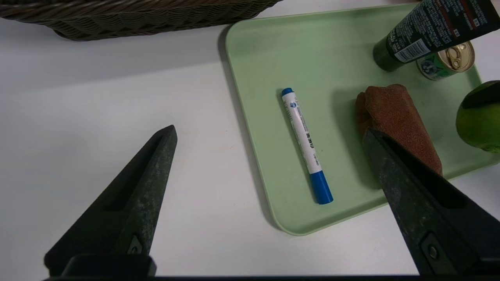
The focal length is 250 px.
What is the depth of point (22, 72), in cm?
25.9
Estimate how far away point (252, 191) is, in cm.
28.9
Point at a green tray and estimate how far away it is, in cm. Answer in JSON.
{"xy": [302, 52], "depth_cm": 33.7}
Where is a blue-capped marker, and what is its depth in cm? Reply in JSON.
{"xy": [318, 180], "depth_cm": 29.3}
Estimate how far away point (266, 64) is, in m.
0.32
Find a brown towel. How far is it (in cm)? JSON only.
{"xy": [386, 110], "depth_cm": 28.5}
